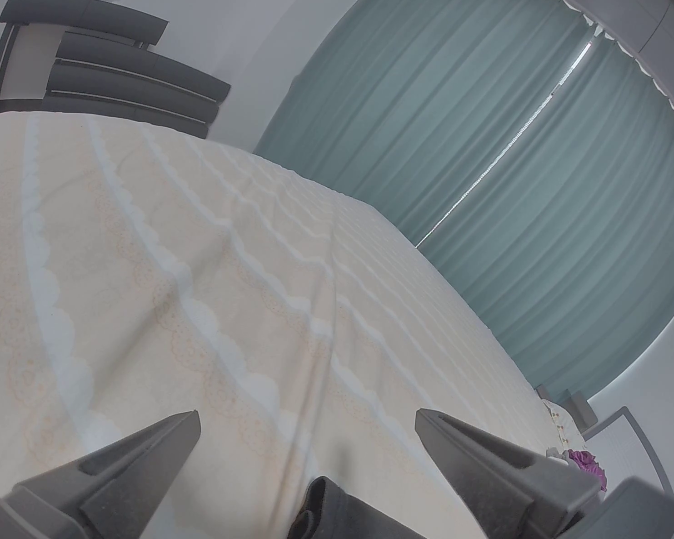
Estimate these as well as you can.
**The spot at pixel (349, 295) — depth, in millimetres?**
about 271 mm

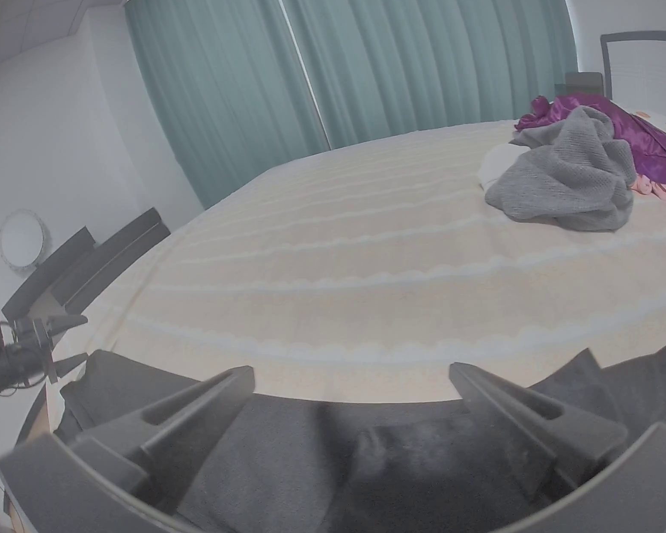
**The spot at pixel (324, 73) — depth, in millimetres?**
about 1080 mm

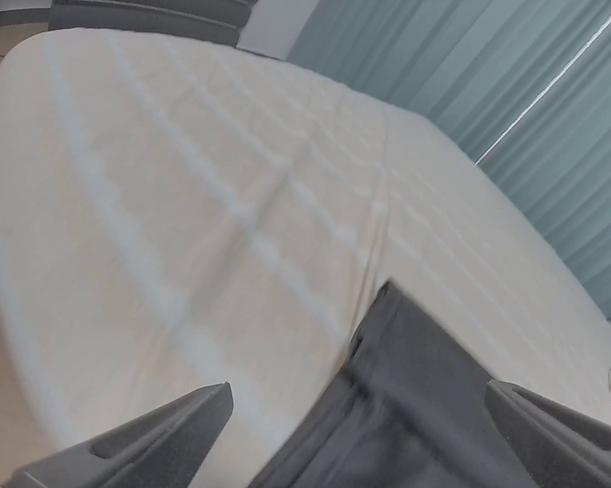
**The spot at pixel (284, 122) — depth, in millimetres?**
about 343 mm

